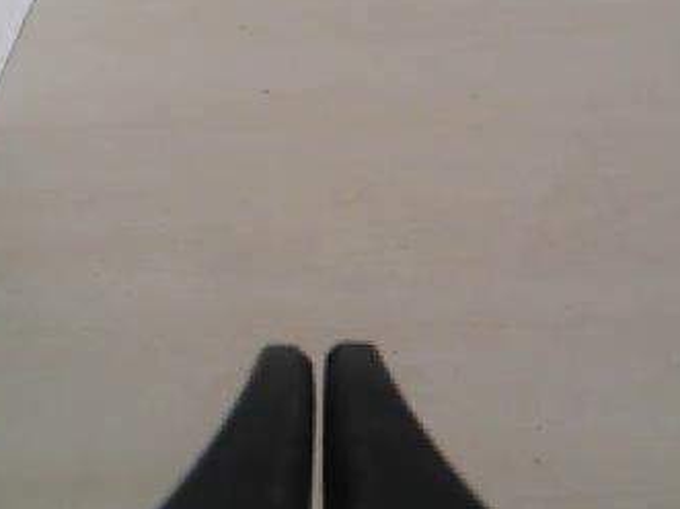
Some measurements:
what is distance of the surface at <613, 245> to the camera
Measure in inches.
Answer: 16.0 in.
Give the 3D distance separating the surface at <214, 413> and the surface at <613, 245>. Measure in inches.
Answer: 6.8 in.
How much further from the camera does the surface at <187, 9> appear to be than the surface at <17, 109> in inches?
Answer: 3.2 in.
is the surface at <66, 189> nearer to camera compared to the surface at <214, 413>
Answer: No.
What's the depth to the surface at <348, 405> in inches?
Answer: 4.0 in.
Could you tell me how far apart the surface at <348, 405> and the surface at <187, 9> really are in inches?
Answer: 19.3 in.
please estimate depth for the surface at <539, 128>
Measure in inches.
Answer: 18.5 in.
